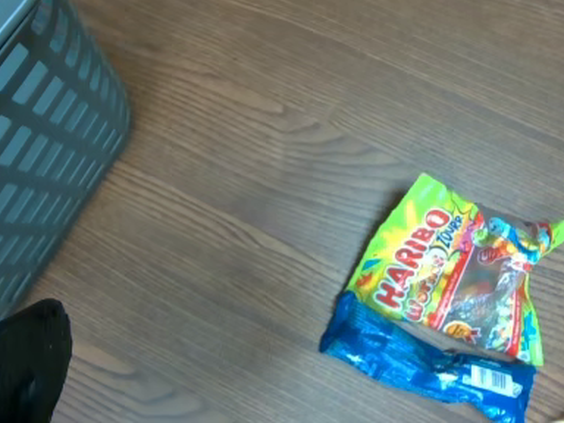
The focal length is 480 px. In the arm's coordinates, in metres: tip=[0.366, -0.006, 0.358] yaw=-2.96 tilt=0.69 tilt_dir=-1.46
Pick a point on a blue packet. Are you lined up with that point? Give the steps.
Blue packet: at (454, 378)
Going straight down, the gripper lands at: (289, 282)
Error right in the picture ~ 0.139 m
Error up in the picture ~ -0.077 m
Picture right, in the arm's axes = (cos(yaw), sin(yaw)) = (cos(-2.96), sin(-2.96)) = (-0.984, -0.181)
Picture up, in the arm's axes = (-sin(yaw), cos(yaw)) = (0.181, -0.984)
Move = error right * picture right + error up * picture up = 0.139 * (-0.984, -0.181) + (-0.077) * (0.181, -0.984) = (-0.151, 0.051) m
New position = tip + move = (0.366, -0.006) + (-0.151, 0.051) = (0.215, 0.045) m
Length of the move = sqrt((-0.151)**2 + 0.051**2) = 0.159 m
Lined up (within 0.02 m)? 0.159 >= 0.02, so no
